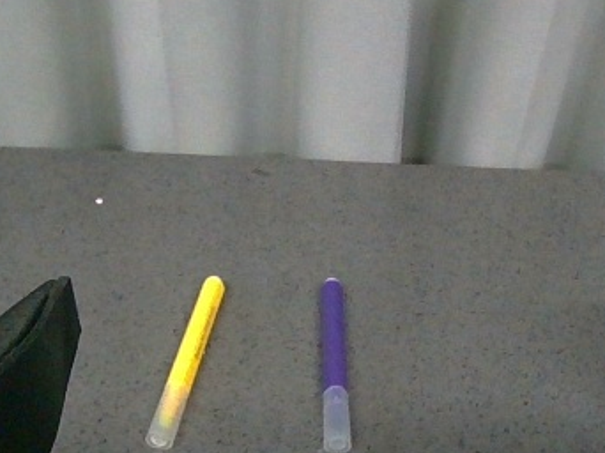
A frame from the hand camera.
Q1. Moving the purple pen at (333, 361) horizontally to reach the yellow marker at (186, 358): right or left?
A1. left

Q2. Which vertical direction, in this photo, should the gripper move to put distance between itself and the yellow marker at (186, 358)?
A2. up

